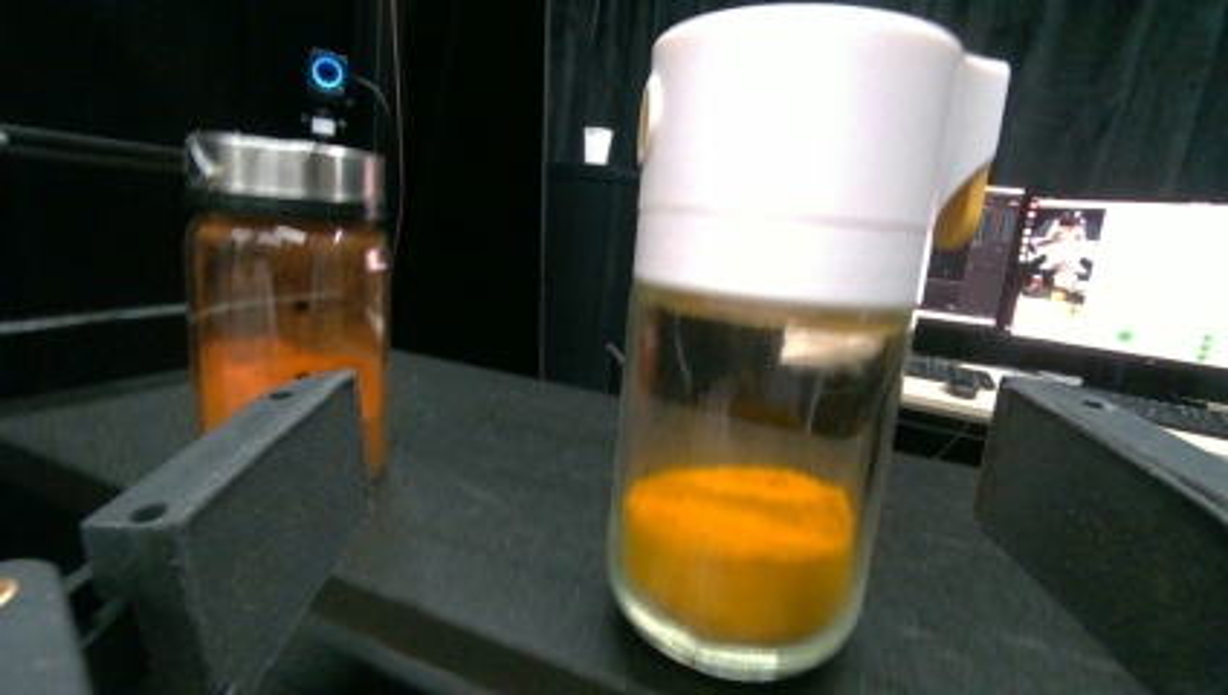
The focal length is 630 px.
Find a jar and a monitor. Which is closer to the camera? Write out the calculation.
Jar: pixel (282, 253), depth ≈ 17.0 cm
Monitor: pixel (1119, 279), depth ≈ 137.0 cm
Compare the depths: 17.0 < 137.0
Closer to the camera: jar
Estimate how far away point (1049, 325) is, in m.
1.453
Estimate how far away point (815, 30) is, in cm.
9.9
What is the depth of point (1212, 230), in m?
1.271
